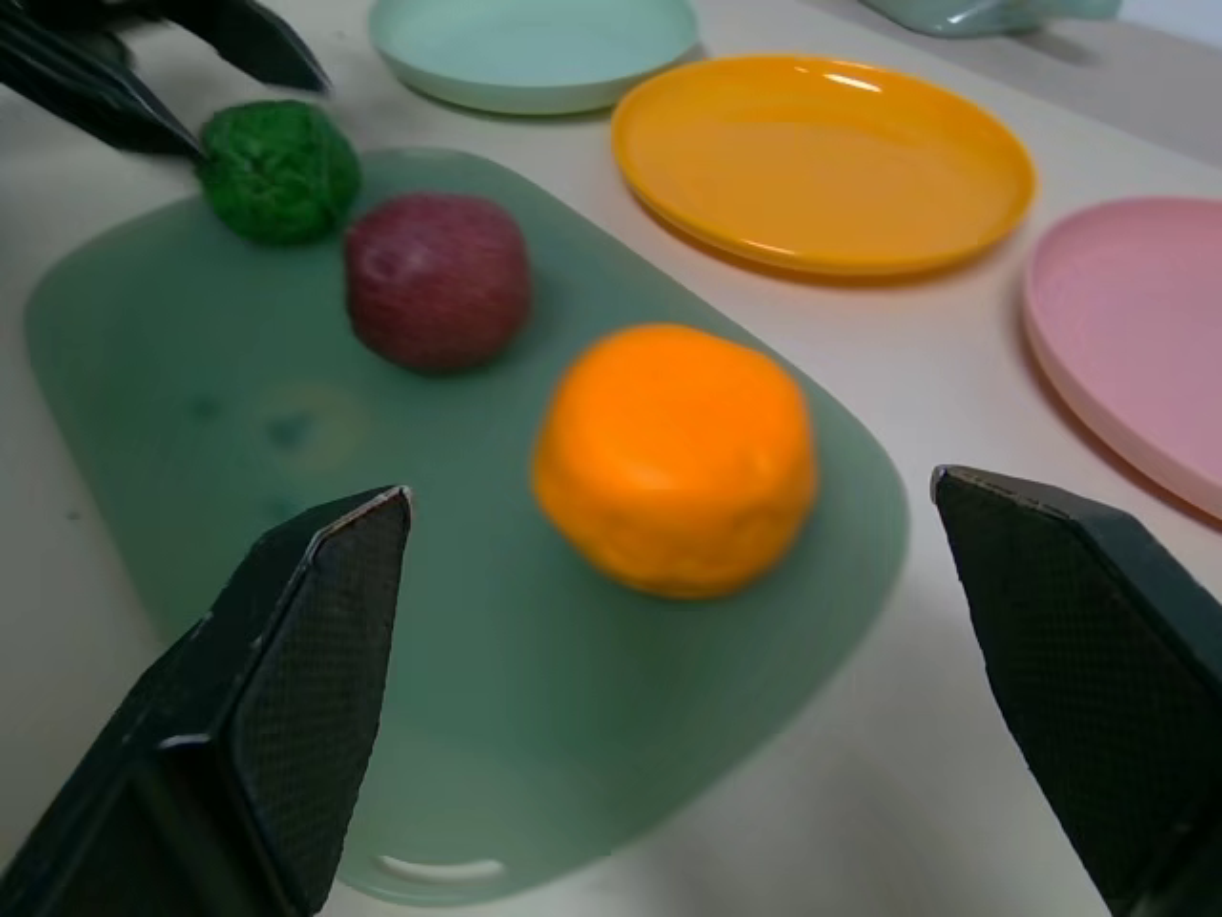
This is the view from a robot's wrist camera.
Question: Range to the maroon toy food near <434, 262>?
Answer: It's 230 mm away.

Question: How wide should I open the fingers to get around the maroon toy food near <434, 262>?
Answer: Best guess: 58 mm.

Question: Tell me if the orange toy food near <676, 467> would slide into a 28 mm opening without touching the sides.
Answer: No

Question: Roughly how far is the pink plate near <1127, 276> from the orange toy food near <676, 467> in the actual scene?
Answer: Roughly 258 mm.

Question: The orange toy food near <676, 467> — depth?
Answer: About 173 mm from the camera.

